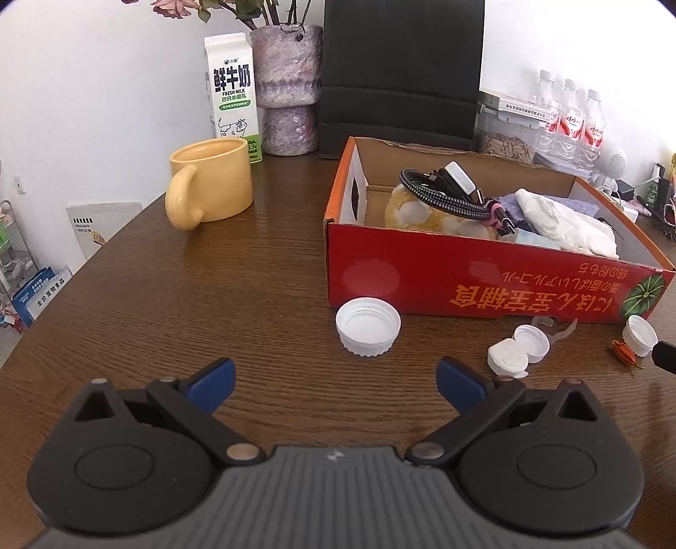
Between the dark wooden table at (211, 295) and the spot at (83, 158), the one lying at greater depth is the spot at (83, 158).
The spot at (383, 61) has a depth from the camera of 39.9 cm.
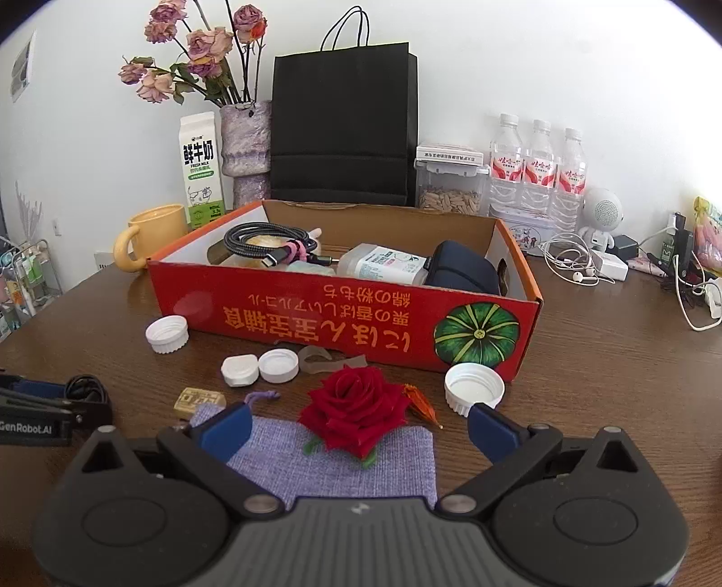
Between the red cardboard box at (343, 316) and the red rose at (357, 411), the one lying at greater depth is the red cardboard box.
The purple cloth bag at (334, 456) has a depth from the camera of 17.8 cm.
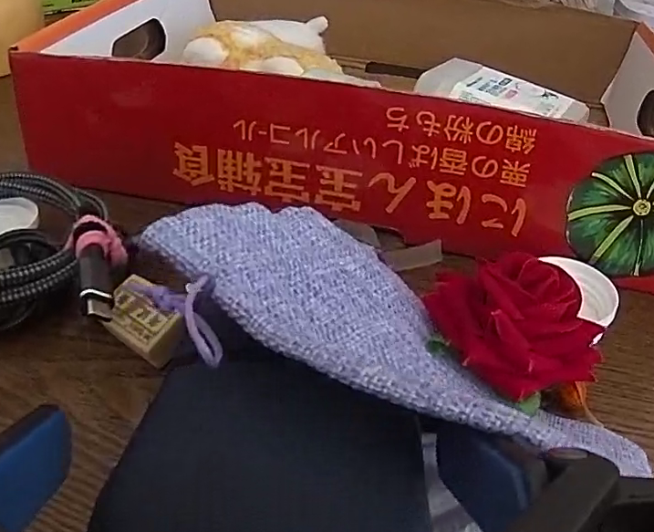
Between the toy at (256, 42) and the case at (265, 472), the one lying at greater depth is the toy.
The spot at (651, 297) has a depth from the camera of 27.4 cm.
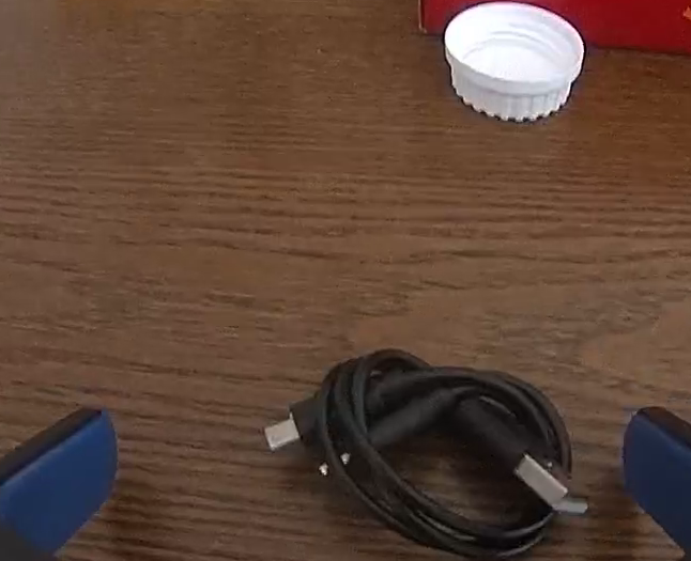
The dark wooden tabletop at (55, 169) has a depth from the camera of 22.2 cm.
